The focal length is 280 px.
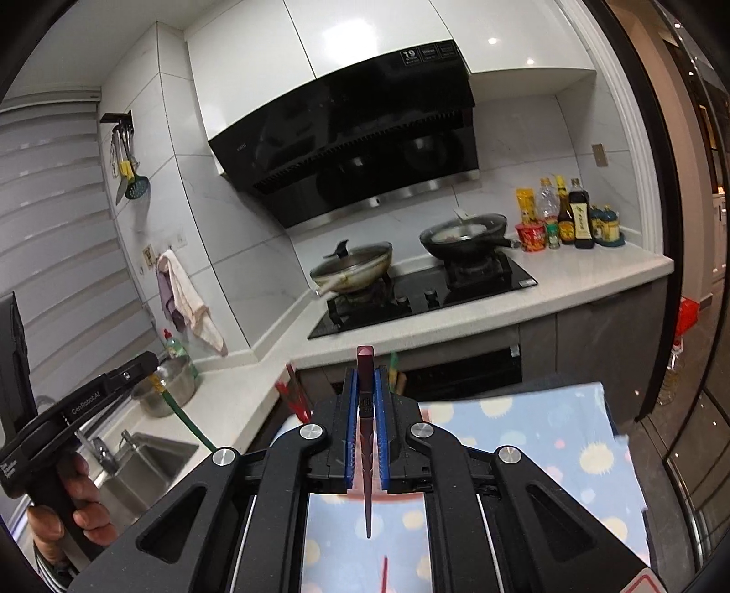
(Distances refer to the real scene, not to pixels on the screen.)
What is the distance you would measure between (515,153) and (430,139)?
1.424ft

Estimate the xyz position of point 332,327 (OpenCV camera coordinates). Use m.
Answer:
(-0.115, 0.071, 0.953)

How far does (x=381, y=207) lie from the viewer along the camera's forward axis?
119.9 centimetres

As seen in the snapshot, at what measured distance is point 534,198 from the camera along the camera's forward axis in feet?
3.374

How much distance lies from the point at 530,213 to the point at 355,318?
2.884 feet

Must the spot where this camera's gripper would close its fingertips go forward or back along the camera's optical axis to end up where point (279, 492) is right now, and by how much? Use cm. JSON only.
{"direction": "back", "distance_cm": 7.9}

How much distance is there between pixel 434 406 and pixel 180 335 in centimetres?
94.7

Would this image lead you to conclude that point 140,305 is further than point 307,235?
No

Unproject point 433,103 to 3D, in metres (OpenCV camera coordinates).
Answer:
(0.206, -0.630, 0.696)

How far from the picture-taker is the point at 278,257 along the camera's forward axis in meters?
1.187

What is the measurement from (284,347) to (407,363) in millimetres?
430

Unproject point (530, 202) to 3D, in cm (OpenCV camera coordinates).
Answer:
(71.5, -45.5, 102.3)

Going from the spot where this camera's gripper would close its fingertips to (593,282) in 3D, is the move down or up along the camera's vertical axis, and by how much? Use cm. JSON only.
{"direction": "up", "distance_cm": 10.5}

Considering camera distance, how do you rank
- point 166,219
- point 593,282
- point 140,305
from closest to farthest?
point 593,282 → point 166,219 → point 140,305

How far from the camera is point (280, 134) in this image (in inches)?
30.83

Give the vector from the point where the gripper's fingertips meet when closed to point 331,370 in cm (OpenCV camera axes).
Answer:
(-11.0, 16.1, 72.5)

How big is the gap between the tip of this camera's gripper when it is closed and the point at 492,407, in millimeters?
449

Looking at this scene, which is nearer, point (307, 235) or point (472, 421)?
point (472, 421)

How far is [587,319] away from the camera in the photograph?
645 millimetres

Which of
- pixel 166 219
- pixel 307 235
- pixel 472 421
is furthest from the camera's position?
pixel 307 235

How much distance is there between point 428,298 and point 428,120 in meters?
0.608

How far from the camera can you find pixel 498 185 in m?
1.061

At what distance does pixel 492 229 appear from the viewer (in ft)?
2.662

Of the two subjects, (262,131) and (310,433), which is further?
(262,131)

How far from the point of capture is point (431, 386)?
826 millimetres

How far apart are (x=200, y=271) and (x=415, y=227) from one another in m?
0.886

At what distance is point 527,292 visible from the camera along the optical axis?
718 millimetres
